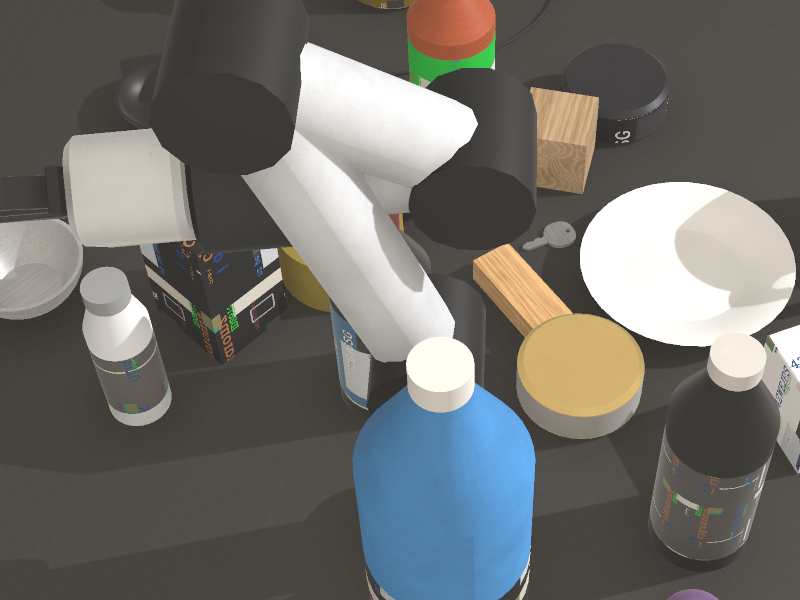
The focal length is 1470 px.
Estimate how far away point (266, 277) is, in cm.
101.2
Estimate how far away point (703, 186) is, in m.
1.09
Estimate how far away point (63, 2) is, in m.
1.28
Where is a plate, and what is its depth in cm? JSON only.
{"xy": [687, 263], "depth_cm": 106.8}
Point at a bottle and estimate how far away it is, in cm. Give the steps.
Location: (123, 348)
Endpoints: (91, 356), (154, 335)
Size in pixels = √((154 − 91)² + (356 − 335)²) = 66 px
Real size ≈ 4.3 cm
Depth = focal length × real size ÷ size in pixels = 1470 × 4.3 ÷ 66 = 95.8 cm
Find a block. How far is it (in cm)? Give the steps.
Location: (564, 138)
Endpoints: (556, 189), (564, 92)
Size in pixels = √((564 − 556)² + (189 − 92)²) = 97 px
Real size ≈ 7.3 cm
Depth = focal length × real size ÷ size in pixels = 1470 × 7.3 ÷ 97 = 110.6 cm
